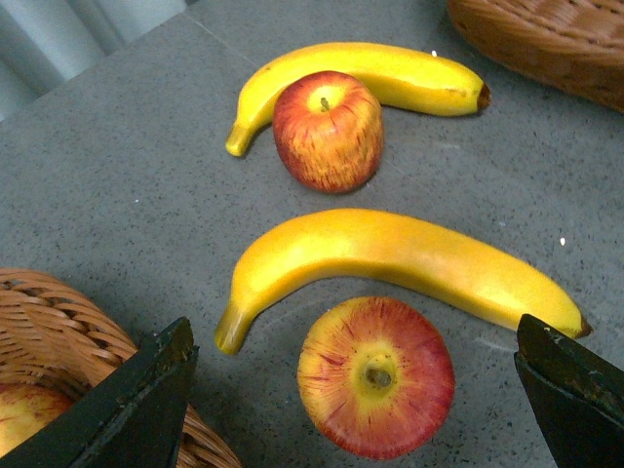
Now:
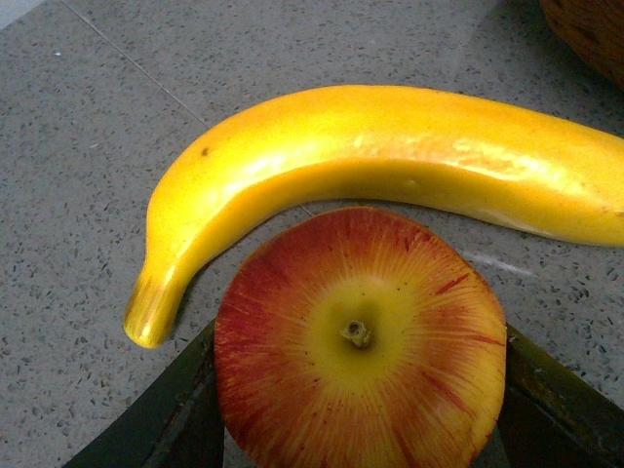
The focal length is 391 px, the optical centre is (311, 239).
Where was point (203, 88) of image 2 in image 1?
[264, 55]
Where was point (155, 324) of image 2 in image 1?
[239, 143]
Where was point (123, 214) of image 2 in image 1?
[220, 111]
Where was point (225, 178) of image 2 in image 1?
[276, 80]
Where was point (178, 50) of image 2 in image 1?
[251, 38]
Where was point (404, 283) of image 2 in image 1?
moved
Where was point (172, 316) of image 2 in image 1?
[246, 143]
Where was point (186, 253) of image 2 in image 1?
[255, 114]
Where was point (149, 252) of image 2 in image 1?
[238, 113]
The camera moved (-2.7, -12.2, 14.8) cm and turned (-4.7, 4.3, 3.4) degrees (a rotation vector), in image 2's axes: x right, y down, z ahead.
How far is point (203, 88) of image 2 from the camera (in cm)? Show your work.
Same point in image 1: (264, 55)
Lens distortion: small
With the camera's turn undone = (264, 55) rotated by (4.7, -4.3, -3.4) degrees = (219, 16)
Parallax in y = 16 - 88 = -72 px
Pixels from centre = 16 - 239 = -223 px
Depth = (focal length × move down - pixels from centre × move ahead) / parallax = (391 × (-12.2) - (-223) × 14.8) / (-72) = (-4770.2 - (-3300.4)) / (-72) = -1469.8 / (-72) = 20.4 cm
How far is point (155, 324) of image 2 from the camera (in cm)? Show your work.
Same point in image 1: (239, 143)
Lens distortion: small
With the camera's turn undone = (239, 143) rotated by (4.7, -4.3, -3.4) degrees = (199, 112)
Parallax in y = 112 - 324 = -212 px
Pixels from centre = 112 - 239 = -127 px
Depth = (focal length × move down - pixels from centre × move ahead) / parallax = (391 × (-12.2) - (-127) × 14.8) / (-212) = (-4770.2 - (-1879.6)) / (-212) = -2890.6 / (-212) = 13.6 cm
